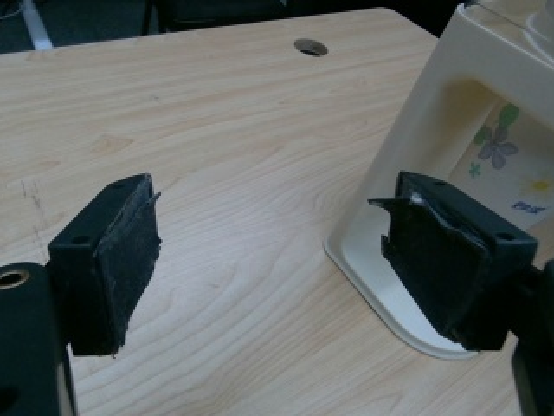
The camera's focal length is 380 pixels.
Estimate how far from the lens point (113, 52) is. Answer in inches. approximately 16.8 inches
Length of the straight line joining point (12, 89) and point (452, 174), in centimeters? approximately 39.7 centimeters
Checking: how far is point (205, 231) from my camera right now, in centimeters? approximately 29.4 centimeters
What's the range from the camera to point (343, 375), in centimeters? approximately 24.6 centimeters
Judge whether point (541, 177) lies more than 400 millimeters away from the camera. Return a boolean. false
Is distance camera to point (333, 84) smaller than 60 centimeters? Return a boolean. true
